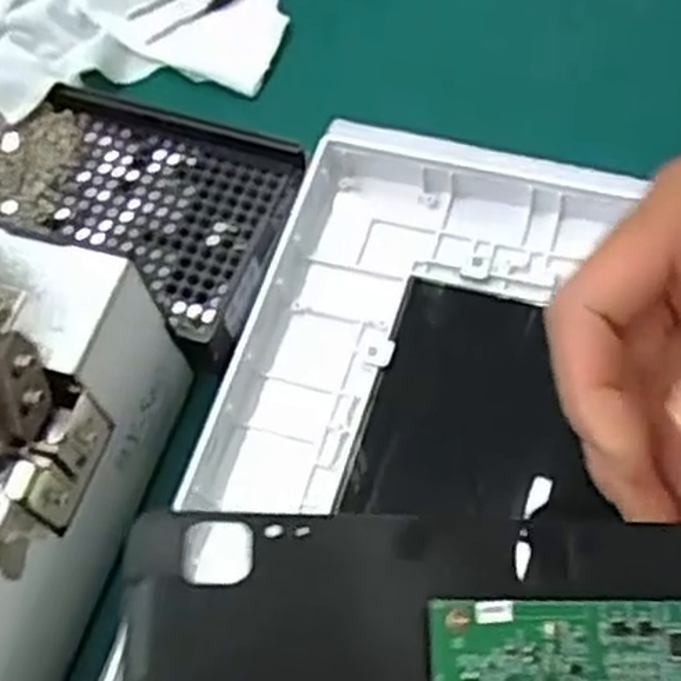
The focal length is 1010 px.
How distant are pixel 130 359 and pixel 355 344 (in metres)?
0.08

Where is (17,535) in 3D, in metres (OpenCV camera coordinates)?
(-0.084, 0.051, 0.269)

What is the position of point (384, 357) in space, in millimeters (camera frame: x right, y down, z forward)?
(16, 6, 348)

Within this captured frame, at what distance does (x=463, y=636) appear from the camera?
20.0 cm

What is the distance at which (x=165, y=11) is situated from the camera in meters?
0.44

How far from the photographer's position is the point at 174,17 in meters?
0.45

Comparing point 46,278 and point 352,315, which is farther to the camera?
point 352,315

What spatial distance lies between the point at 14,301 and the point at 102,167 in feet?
0.39

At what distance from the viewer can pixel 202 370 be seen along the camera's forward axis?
0.36 m

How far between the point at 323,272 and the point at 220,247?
4.0cm

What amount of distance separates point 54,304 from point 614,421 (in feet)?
0.52

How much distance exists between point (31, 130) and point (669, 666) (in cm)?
31.4

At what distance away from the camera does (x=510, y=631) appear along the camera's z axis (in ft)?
0.66

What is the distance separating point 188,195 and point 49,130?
0.209 feet

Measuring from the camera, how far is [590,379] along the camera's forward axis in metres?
0.24

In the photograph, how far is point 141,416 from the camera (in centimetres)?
32.9

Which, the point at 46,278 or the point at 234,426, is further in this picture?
the point at 234,426

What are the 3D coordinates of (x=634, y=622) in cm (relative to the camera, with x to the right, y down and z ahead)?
(6.3, 6.0, 20.6)

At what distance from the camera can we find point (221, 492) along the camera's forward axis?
1.082 ft

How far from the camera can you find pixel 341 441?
1.101 feet
